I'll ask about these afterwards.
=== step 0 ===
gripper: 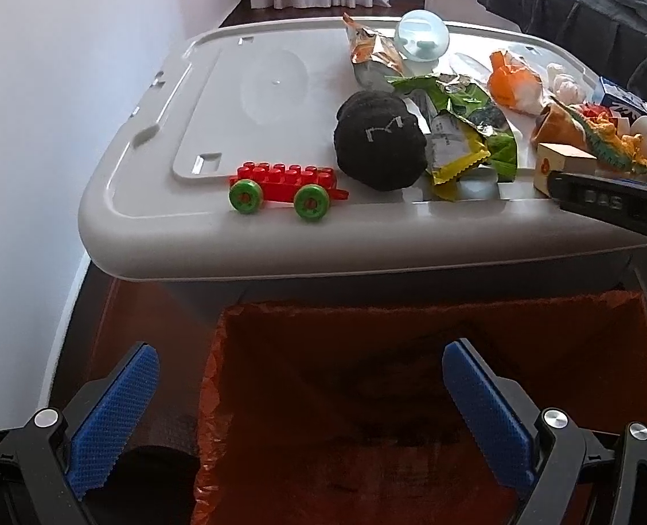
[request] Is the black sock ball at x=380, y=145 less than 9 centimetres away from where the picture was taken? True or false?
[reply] false
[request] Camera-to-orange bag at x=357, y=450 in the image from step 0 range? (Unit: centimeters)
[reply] 42.3 centimetres
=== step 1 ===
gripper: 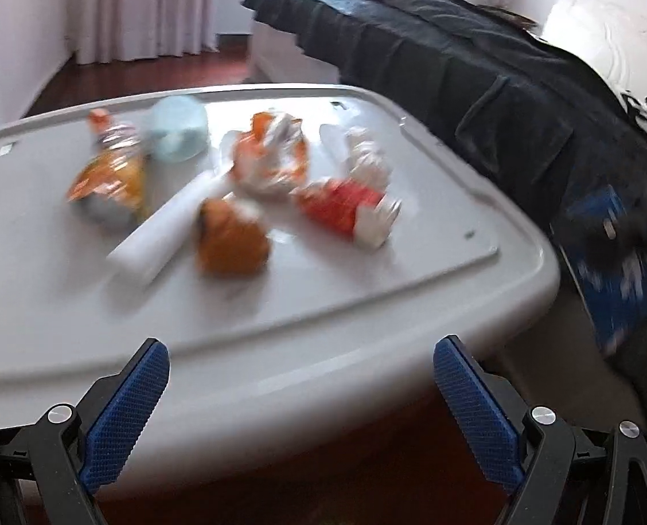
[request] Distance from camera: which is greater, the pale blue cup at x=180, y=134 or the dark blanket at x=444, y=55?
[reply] the dark blanket
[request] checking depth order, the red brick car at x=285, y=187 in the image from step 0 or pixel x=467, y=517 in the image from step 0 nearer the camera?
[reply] the red brick car at x=285, y=187 in the image from step 0
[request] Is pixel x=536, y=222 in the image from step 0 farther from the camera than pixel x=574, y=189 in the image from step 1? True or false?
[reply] false
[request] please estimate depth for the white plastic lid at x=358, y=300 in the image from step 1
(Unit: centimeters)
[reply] 24.4 centimetres
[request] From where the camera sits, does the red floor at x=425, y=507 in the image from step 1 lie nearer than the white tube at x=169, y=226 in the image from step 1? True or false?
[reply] false
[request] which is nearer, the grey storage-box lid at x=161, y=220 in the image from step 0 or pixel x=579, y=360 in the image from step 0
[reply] the grey storage-box lid at x=161, y=220 in the image from step 0
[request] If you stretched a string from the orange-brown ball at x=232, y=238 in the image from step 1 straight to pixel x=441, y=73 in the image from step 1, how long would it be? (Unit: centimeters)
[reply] 43.6 centimetres
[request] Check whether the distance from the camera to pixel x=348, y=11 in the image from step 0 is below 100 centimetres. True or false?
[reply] false
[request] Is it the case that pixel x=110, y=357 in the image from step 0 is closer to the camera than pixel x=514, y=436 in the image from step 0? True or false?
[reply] false
